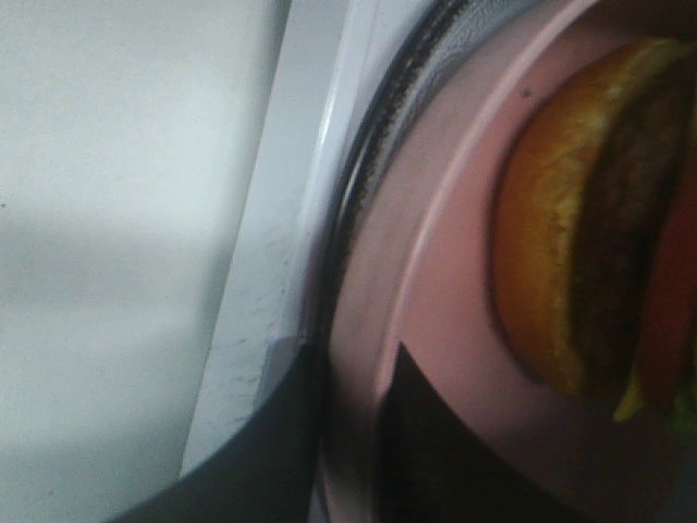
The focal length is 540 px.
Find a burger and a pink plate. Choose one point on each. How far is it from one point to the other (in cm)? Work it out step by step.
Burger: pixel (577, 241), depth ≈ 13.8 cm
Pink plate: pixel (436, 283), depth ≈ 13.9 cm
Offset across the image ≈ 3.7 cm
Depth offset = 13.9 − 13.8 = 0.1 cm
Total distance = √(offset across the image² + depth offset²) = √(3.7² + 0.1²) = 3.7 cm
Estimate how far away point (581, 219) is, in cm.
13.7
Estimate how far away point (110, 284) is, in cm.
14.8
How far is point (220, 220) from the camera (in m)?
0.164
